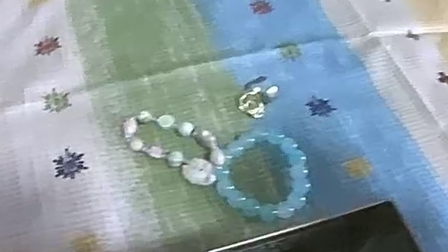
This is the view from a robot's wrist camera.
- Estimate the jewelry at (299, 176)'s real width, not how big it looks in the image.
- roughly 61 mm
